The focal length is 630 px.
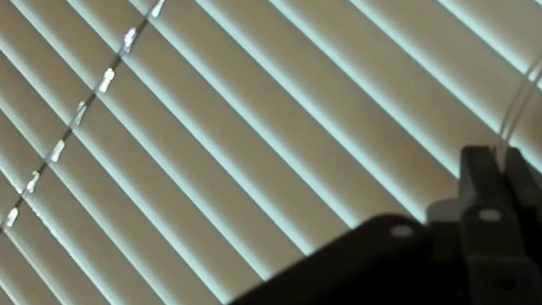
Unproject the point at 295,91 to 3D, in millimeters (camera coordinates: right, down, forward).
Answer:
(9, -22, 223)

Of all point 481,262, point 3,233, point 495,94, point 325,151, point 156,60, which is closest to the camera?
point 481,262

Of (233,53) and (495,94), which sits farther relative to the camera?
(233,53)

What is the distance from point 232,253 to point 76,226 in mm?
73

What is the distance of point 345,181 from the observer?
21.6 cm

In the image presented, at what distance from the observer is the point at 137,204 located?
0.849 feet

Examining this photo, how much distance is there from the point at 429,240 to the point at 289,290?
0.032 m

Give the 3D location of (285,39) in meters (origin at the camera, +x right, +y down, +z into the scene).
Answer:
(0.005, -0.040, 0.223)

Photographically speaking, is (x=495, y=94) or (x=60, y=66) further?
(x=60, y=66)

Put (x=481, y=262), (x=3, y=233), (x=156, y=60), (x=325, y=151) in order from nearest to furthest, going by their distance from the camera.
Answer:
(x=481, y=262)
(x=325, y=151)
(x=156, y=60)
(x=3, y=233)

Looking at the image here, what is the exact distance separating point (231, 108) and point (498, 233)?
13.7cm

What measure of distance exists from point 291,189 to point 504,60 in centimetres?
8.7

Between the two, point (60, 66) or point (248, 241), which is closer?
point (248, 241)

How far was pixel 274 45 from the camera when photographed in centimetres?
22.6

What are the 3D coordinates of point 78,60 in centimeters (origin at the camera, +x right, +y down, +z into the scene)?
(-7.6, -3.8, 26.8)

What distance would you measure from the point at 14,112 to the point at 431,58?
183 millimetres

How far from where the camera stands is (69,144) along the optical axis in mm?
273

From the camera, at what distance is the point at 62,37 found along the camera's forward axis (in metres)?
0.271

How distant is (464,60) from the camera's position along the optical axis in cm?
19.3

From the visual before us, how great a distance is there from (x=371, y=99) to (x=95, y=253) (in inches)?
5.25

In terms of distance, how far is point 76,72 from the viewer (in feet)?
0.884

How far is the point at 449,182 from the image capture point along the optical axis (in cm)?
19.8

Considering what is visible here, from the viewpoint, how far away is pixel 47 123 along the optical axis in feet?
0.912
